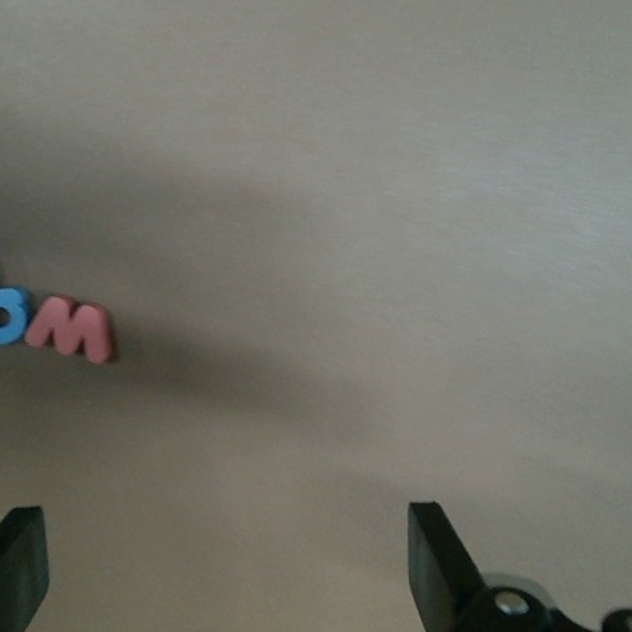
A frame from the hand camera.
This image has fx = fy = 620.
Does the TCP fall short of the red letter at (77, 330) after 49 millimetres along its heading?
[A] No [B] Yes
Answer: [B] Yes
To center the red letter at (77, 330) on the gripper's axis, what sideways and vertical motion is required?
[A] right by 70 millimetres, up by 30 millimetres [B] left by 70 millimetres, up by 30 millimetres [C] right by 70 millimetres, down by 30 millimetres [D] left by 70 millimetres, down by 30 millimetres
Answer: [B] left by 70 millimetres, up by 30 millimetres
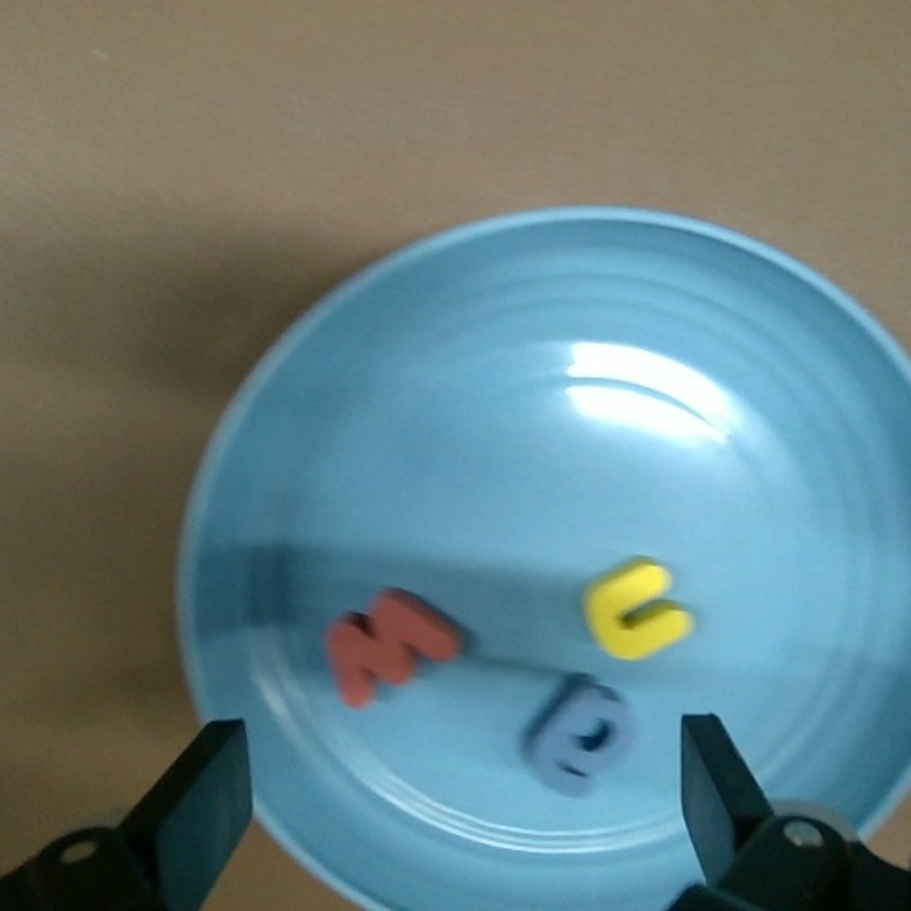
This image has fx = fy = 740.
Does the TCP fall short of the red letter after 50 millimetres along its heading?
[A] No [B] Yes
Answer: [A] No
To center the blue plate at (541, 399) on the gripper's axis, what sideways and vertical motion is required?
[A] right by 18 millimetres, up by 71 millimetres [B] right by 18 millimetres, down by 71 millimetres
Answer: [A] right by 18 millimetres, up by 71 millimetres
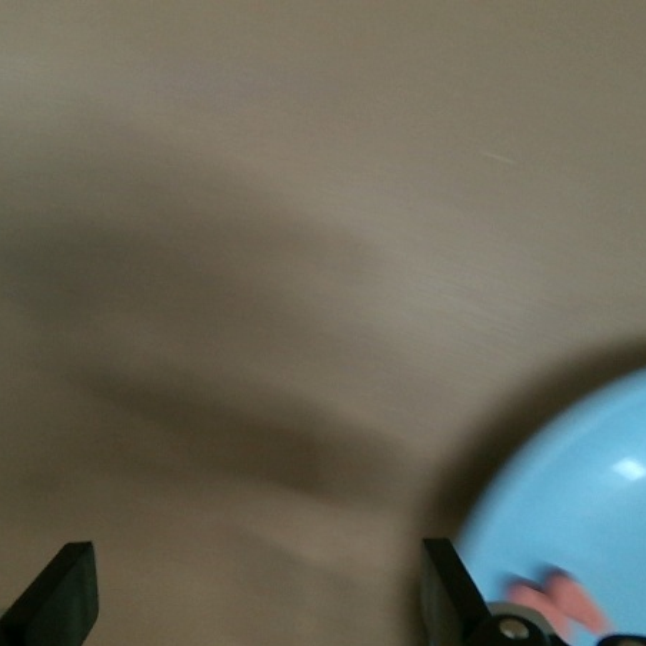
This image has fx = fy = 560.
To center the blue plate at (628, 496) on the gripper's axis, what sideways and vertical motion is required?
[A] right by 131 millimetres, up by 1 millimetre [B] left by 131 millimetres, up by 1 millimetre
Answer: [A] right by 131 millimetres, up by 1 millimetre
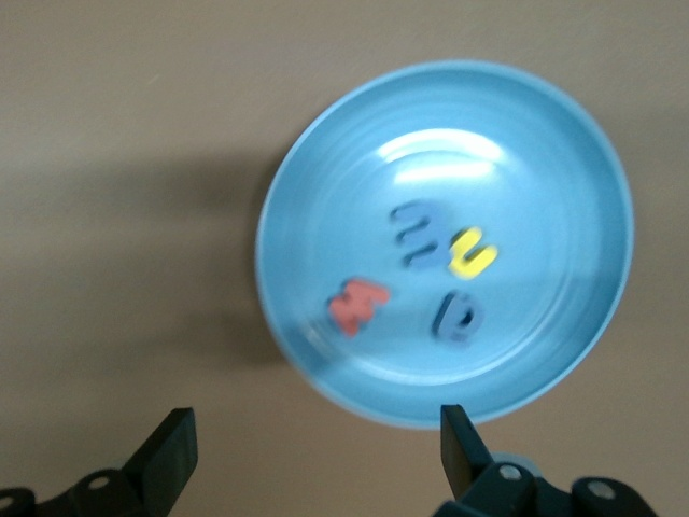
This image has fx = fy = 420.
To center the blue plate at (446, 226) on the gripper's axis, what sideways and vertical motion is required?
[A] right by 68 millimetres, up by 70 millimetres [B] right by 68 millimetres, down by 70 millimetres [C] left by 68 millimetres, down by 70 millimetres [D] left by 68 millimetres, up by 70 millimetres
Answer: [A] right by 68 millimetres, up by 70 millimetres
